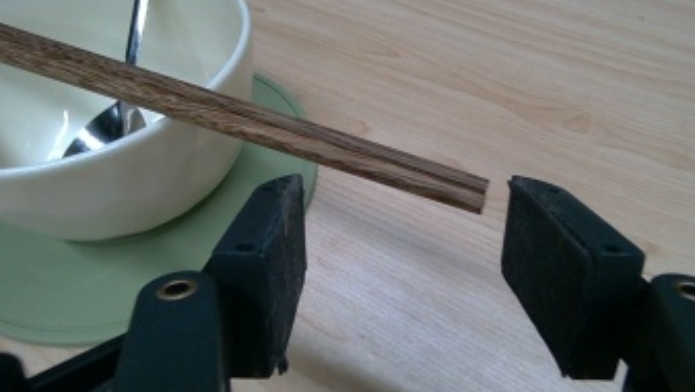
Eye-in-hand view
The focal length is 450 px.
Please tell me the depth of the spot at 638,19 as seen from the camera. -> About 0.270 m.
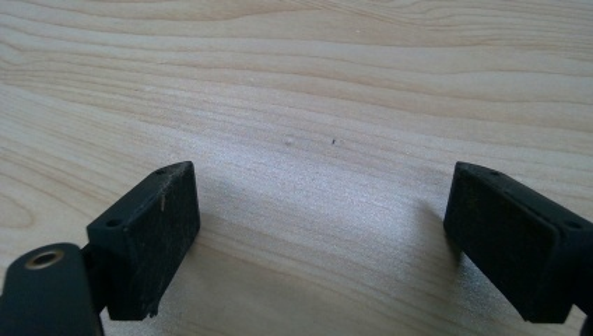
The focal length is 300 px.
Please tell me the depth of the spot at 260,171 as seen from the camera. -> About 0.109 m.
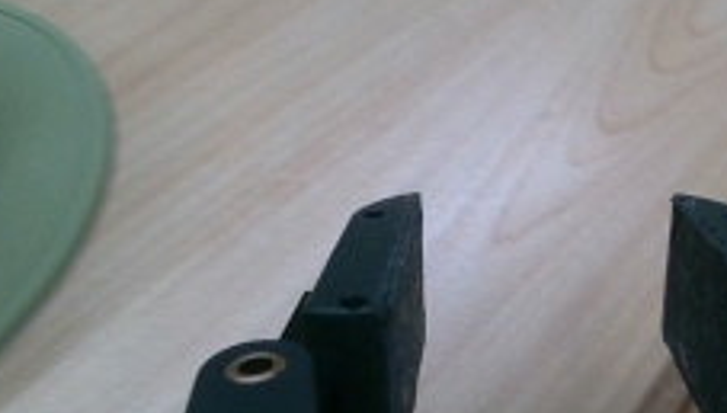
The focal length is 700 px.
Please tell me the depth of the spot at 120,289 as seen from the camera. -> About 0.166 m.
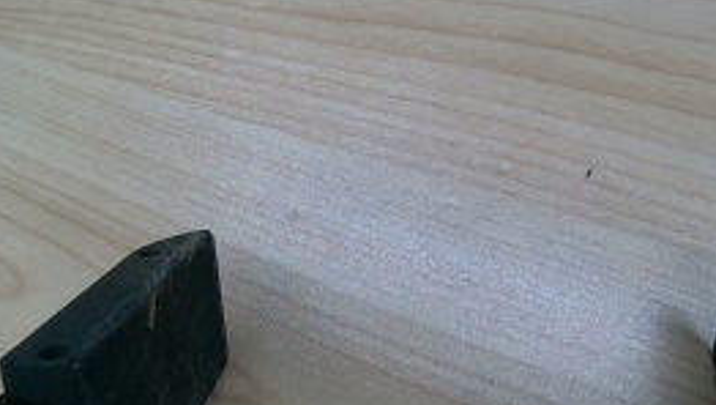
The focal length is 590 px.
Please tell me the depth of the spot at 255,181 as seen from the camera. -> About 0.119 m.
